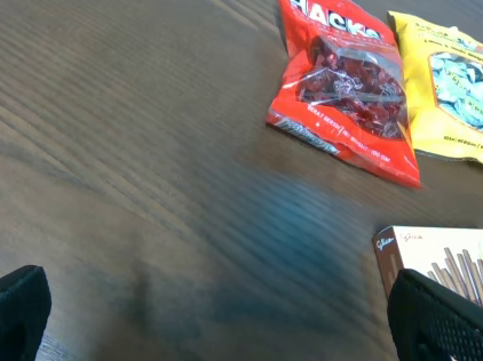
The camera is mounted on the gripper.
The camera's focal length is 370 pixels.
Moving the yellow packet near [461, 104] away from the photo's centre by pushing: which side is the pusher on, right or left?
left

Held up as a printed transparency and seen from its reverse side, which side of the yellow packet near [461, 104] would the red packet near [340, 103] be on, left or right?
right

